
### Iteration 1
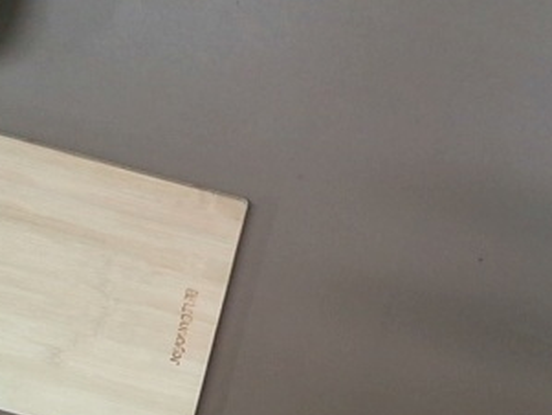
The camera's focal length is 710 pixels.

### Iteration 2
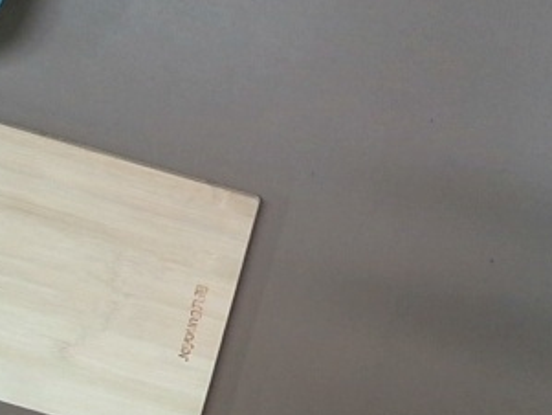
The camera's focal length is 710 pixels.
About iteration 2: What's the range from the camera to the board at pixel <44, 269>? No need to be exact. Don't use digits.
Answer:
sixty-one centimetres
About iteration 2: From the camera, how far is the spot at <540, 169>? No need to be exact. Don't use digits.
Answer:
fifty-seven centimetres
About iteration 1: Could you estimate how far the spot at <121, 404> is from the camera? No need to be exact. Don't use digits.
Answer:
sixty-three centimetres
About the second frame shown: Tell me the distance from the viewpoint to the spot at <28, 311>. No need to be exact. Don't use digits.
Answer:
sixty-two centimetres
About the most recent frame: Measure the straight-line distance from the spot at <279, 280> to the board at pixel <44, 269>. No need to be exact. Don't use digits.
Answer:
twenty centimetres
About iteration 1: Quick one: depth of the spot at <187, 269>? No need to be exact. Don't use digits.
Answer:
sixty centimetres
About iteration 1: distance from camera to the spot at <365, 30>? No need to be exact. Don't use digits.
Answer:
fifty-six centimetres
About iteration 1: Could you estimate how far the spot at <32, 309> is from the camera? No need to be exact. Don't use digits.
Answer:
sixty-two centimetres
